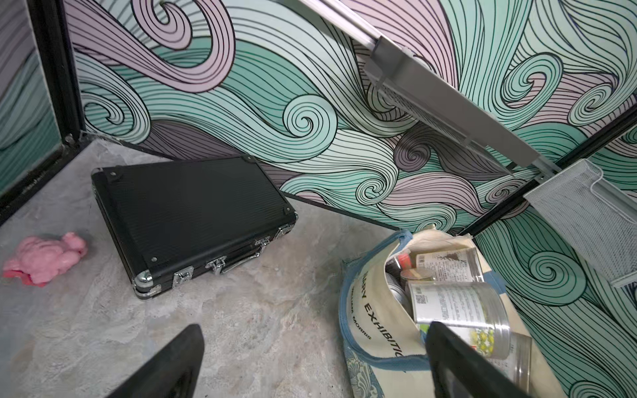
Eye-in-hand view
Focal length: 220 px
Query: Dragging the flat black hard case at (189, 214) to the left in the image: away from the centre or toward the centre?
Result: away from the centre
Query: Which way should the gripper drift, right or left, to steer clear of the flat black hard case at (189, 214)?
Result: right
